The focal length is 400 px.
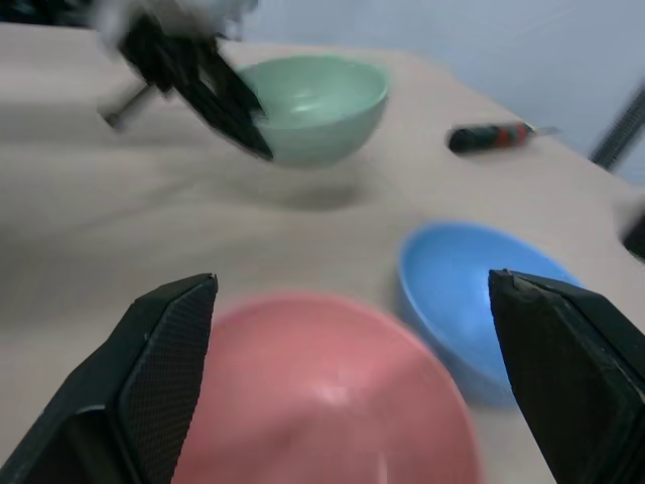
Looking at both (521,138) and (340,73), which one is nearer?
(340,73)

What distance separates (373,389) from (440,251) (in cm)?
11.8

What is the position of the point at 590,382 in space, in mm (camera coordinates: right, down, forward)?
(44, 23, 63)

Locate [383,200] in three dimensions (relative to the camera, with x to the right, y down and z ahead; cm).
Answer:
(6.4, -4.0, 38.3)

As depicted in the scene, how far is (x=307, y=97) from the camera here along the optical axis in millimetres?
385

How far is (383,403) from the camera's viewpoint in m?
0.217

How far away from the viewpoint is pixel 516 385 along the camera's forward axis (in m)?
0.086

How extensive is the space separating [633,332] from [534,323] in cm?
1.7

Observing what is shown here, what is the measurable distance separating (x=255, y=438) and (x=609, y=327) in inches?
6.98

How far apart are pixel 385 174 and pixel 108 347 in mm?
382

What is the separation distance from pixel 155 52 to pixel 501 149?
46.3 cm

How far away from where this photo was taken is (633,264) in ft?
1.305

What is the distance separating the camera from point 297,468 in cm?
19.3

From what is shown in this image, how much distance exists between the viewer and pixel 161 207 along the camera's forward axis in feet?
1.008

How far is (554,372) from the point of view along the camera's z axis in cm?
7.1

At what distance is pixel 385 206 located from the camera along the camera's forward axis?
0.377m

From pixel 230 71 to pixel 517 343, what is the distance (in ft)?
0.917

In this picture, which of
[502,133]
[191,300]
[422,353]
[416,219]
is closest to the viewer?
[191,300]

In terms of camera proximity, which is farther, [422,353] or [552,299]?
[422,353]

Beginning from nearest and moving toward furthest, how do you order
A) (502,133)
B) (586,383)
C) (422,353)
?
(586,383)
(422,353)
(502,133)

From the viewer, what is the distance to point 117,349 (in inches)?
2.52

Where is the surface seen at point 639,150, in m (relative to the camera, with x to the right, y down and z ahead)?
(0.592, -0.166, 0.718)

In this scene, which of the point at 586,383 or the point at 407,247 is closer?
the point at 586,383
